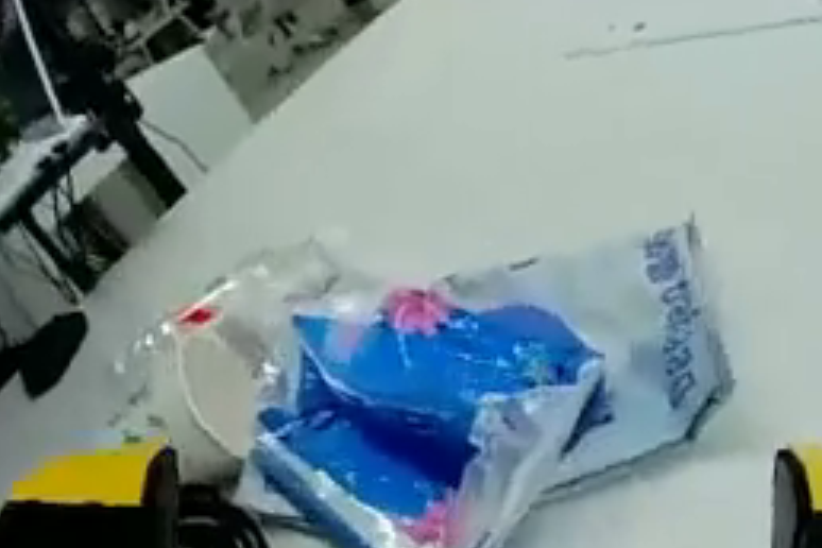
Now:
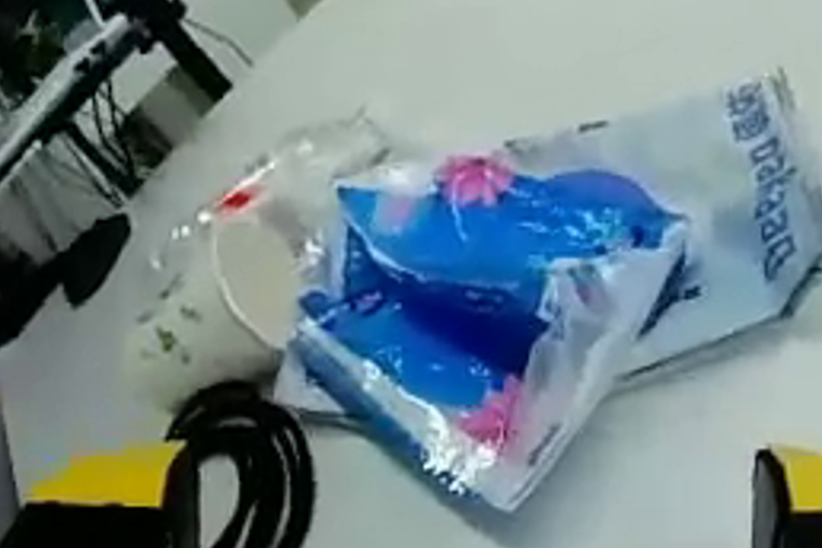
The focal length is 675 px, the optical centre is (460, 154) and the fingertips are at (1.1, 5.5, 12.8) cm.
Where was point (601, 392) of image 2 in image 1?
[527, 504]
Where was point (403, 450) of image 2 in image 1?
out of view
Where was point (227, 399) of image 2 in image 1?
[192, 500]
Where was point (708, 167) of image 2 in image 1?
[624, 307]
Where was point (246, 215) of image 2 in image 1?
[208, 332]
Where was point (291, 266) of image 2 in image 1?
[251, 383]
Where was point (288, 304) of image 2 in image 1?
[248, 418]
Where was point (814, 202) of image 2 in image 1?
[712, 342]
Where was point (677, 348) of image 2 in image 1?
[594, 466]
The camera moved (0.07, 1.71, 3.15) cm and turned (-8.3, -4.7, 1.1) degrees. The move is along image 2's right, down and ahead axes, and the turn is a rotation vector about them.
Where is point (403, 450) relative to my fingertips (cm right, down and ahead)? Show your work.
Same point in image 1: out of view, so can't triangulate
Depth: about 20.2 cm
Right of the camera: about -1.9 cm
Down from the camera: about 9.6 cm
Offset = (right, down, depth) - fingertips = (-1.9, 9.6, 20.2) - (1.1, 5.5, 12.8) = (-3.0, 4.1, 7.4) cm
Is that point where the fingertips would close? no
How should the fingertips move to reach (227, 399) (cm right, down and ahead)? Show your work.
Same point in image 1: (192, 500)
Lens distortion: too large to triangulate
Depth: about 26.8 cm
Right of the camera: about -10.2 cm
Down from the camera: about 10.7 cm
Offset = (right, down, depth) - fingertips = (-10.2, 10.7, 26.8) - (1.1, 5.5, 12.8) = (-11.3, 5.2, 14.0) cm
Is that point where the fingertips would close? no
